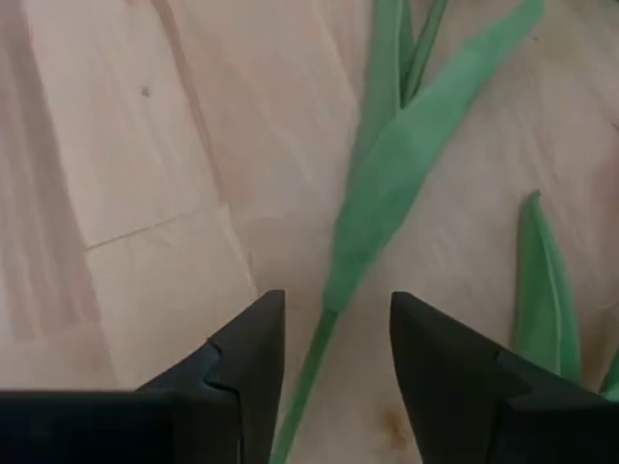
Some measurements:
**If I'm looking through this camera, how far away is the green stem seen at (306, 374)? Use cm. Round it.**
It's 11cm away.

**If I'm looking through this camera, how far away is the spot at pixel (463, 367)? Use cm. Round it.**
It's 7cm away.

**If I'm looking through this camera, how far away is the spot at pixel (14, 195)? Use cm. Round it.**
It's 12cm away.

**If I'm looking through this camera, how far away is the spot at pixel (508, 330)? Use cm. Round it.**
It's 11cm away.

